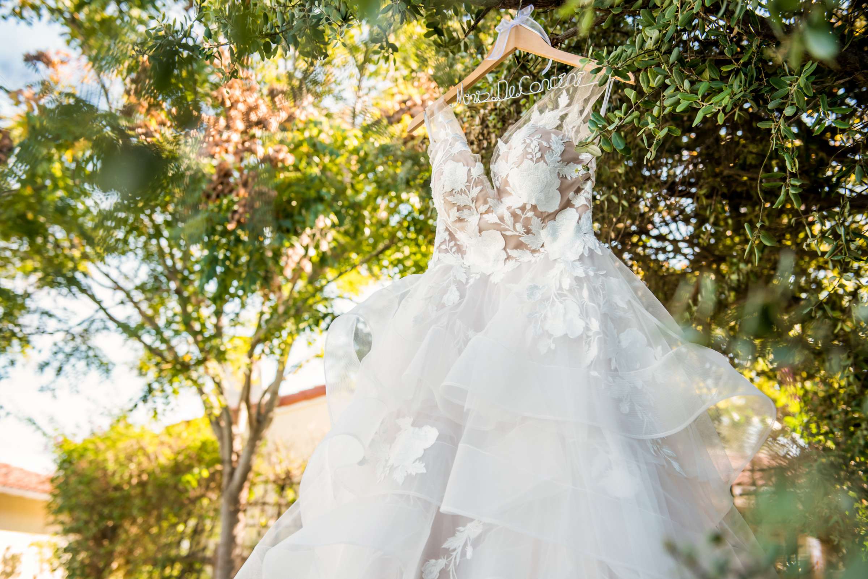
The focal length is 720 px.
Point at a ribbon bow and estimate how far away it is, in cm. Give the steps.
Location: (511, 24)
Opposite edges: (485, 57), (537, 22)
Apparent span = √((537 - 485)² + (57 - 22)²) = 63 px
Real span ≈ 11.7 cm
Depth = focal length · real span / apparent span = 720 · 11.7 / 63 = 133.7 cm
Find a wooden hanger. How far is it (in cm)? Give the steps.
Location: (513, 45)
Opposite edges: (411, 121), (631, 73)
Apparent span = √((631 - 411)² + (121 - 73)²) = 225 px
Real span ≈ 41.7 cm
Depth = focal length · real span / apparent span = 720 · 41.7 / 225 = 133.4 cm
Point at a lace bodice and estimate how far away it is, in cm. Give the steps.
Location: (517, 185)
Opposite edges: (446, 261), (602, 86)
Apparent span = √((602 - 446)² + (261 - 86)²) = 234 px
Real span ≈ 41.5 cm
Depth = focal length · real span / apparent span = 720 · 41.5 / 234 = 127.7 cm
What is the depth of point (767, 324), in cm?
79.0
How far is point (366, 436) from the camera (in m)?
1.08
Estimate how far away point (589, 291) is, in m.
1.17
